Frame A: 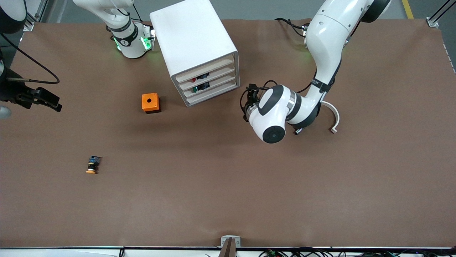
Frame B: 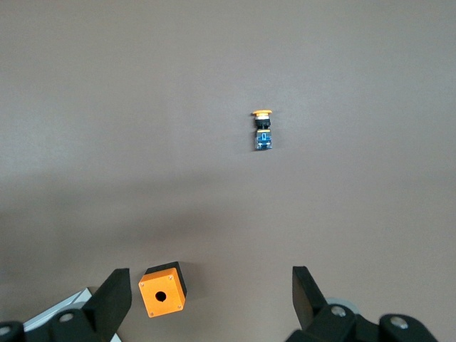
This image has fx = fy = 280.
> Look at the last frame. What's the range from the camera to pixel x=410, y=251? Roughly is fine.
Approx. 602 millimeters.
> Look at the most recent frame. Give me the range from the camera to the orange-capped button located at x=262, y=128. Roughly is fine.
Approx. 543 millimeters.
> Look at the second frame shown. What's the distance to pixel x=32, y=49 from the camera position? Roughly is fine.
Approx. 551 millimeters.
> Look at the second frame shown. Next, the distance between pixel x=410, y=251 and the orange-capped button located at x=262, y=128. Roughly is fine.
Approx. 428 millimeters.
